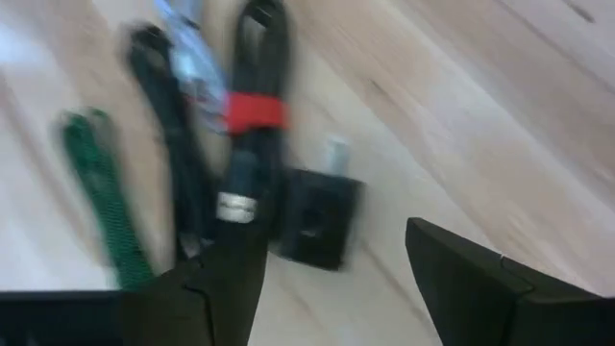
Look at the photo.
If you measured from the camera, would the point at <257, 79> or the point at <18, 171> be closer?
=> point at <257, 79>
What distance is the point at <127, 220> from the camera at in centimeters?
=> 18.1
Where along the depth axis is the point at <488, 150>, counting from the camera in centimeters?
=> 14.3
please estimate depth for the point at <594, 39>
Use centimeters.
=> 13.5
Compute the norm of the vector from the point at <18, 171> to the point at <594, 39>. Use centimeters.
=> 34.6
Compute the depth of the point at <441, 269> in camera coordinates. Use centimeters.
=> 8.3
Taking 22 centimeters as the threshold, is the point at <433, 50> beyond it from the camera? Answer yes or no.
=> No.
